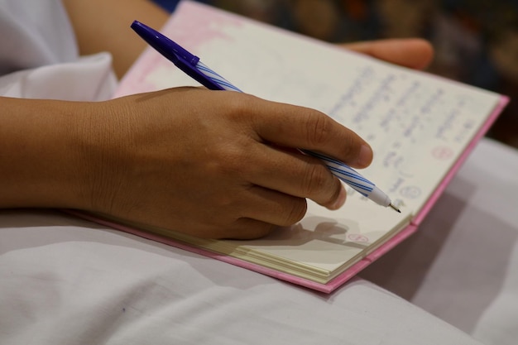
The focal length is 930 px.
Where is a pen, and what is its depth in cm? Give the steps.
Position in the image: (221, 83)
Endpoints: (134, 23), (400, 212)
Size in the image = sqrt((400 - 134)^2 + (212 - 23)^2) = 326 px
Actual size ≈ 14.0 cm
Depth = focal length * actual size / size in the image = 930 * 14.0 / 326 = 39.9 cm
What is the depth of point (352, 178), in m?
0.400
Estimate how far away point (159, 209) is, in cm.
40.0
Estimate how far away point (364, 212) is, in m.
0.431
